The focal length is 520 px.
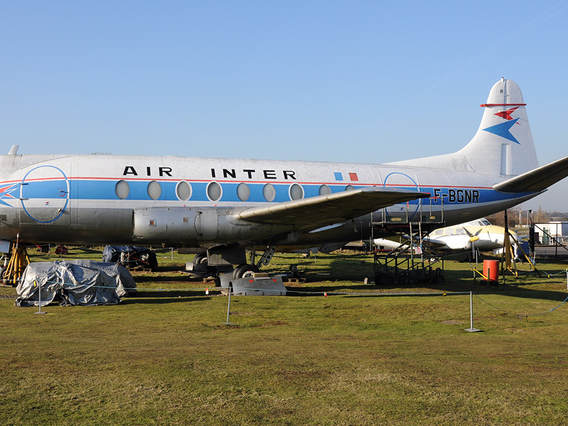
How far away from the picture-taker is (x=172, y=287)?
19.8 m

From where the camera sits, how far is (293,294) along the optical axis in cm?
1825

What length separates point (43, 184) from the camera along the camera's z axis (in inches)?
686

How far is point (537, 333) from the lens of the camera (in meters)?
11.7

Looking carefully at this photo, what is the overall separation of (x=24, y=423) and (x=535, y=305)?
600 inches

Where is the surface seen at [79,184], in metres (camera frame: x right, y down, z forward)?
(-7.09, -0.98, 17.59)

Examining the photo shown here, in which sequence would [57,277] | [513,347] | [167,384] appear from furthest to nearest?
[57,277], [513,347], [167,384]

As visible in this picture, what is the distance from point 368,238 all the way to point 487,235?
56.5 feet

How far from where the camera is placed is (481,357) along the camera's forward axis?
885 centimetres

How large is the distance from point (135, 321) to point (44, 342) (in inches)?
131

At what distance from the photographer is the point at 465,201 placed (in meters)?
22.9

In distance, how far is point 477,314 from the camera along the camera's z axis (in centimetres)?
1443

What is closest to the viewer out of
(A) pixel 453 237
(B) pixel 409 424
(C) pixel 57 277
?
(B) pixel 409 424

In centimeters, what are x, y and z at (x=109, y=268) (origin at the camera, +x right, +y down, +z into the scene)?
(-548, 173, 1605)

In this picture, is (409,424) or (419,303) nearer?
(409,424)

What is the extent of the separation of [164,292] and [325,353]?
10.8 metres

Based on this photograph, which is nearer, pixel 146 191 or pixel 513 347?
pixel 513 347

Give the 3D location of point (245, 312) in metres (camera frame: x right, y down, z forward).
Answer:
(-1.07, 2.74, 14.23)

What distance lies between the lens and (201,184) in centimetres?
1867

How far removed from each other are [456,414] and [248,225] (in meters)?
13.0

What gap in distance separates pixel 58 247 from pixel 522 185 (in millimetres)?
25768

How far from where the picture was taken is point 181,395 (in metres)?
6.36

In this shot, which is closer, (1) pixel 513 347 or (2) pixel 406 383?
(2) pixel 406 383
